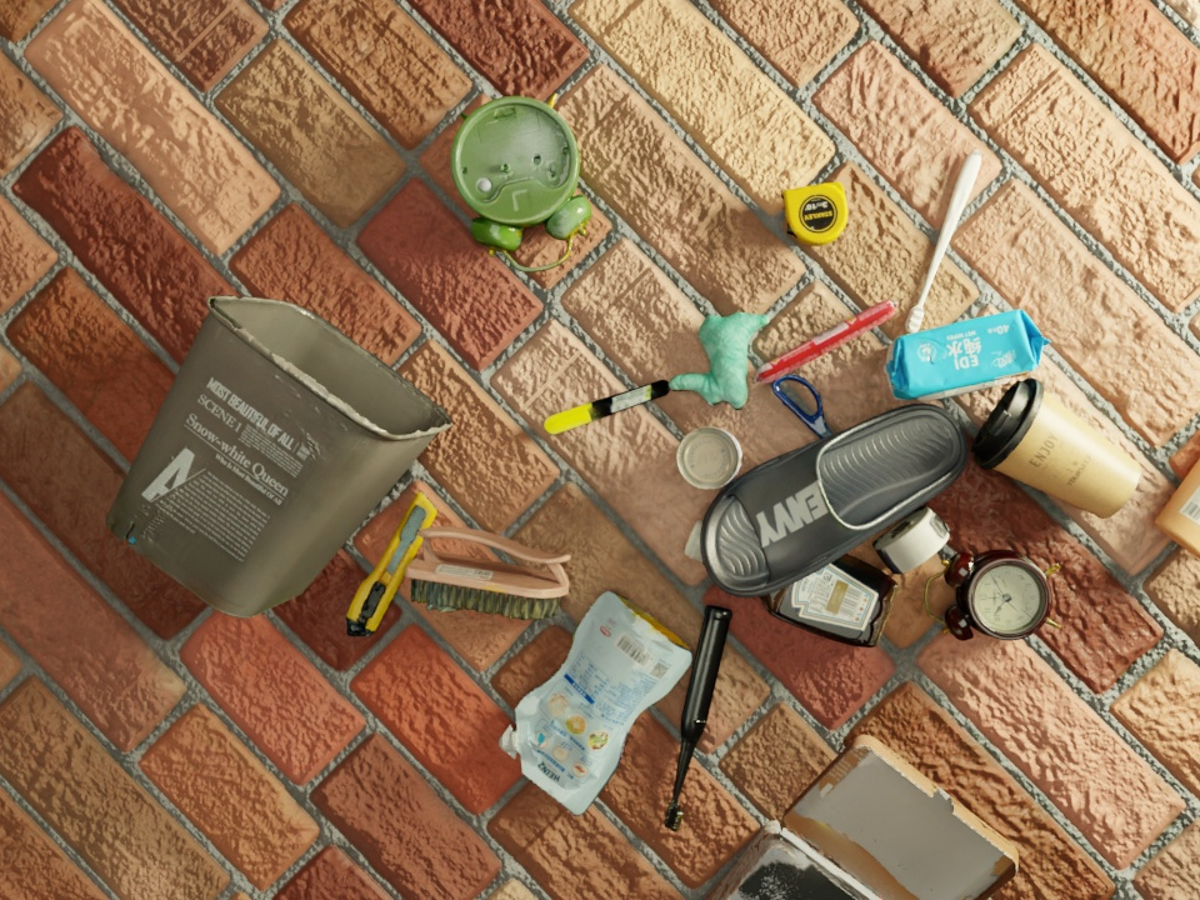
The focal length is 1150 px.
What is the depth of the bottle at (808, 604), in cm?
105.8
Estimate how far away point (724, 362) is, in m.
1.05
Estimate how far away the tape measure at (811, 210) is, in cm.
106.3
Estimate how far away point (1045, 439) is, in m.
0.98
